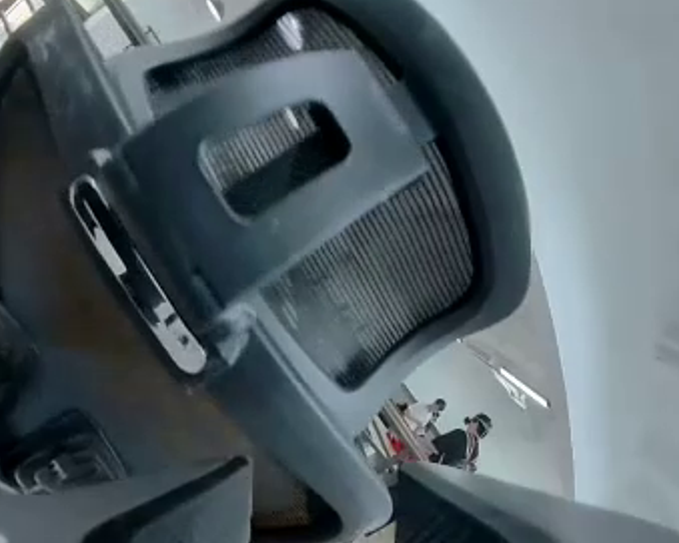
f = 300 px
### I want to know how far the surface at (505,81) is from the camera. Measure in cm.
Close to 141.4 cm.

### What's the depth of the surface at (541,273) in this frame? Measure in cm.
It's 157.9 cm away.

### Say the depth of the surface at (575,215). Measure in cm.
Maybe 161.6 cm.

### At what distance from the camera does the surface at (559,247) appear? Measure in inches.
I'd say 63.1 in.

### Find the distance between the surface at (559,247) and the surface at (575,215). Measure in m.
That's roughly 0.248 m.

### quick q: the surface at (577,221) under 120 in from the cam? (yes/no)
Yes

